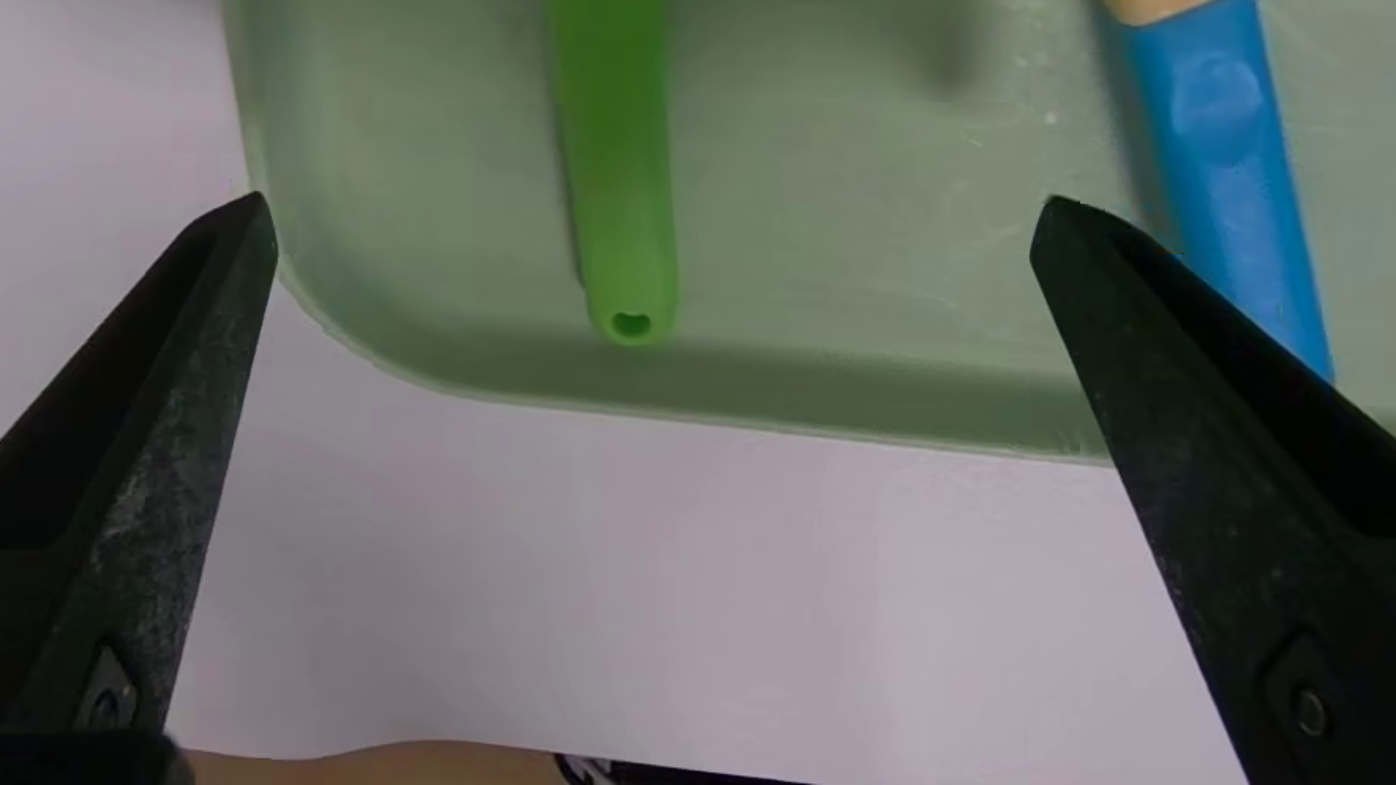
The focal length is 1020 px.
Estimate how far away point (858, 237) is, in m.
0.16
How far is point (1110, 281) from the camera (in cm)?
10.3
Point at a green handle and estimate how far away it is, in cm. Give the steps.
Location: (605, 95)
Opposite edges: (546, 25), (666, 13)
Apparent size = √((666 - 546)² + (25 - 13)²) = 121 px
Actual size ≈ 1.6 cm
Distance from the camera = focal length · actual size / apparent size = 1020 · 1.6 / 121 = 13.5 cm
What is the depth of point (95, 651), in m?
0.07
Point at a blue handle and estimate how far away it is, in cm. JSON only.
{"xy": [1223, 123], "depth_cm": 12.8}
